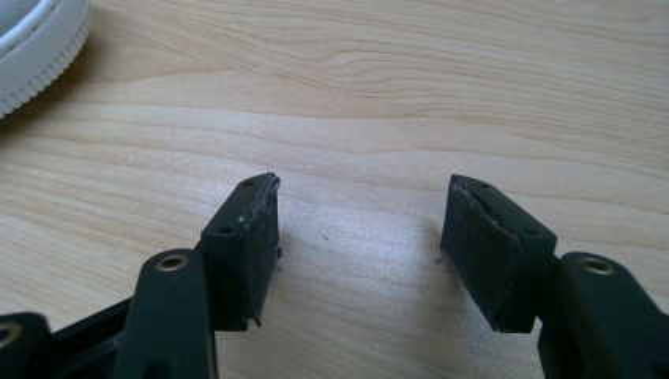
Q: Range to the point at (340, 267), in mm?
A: Its depth is about 104 mm.
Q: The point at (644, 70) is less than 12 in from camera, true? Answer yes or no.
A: Yes
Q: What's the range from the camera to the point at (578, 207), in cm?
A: Roughly 11.5 cm from the viewpoint.
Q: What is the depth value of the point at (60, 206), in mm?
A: The depth is 113 mm.
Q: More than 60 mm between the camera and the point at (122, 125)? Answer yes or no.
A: Yes
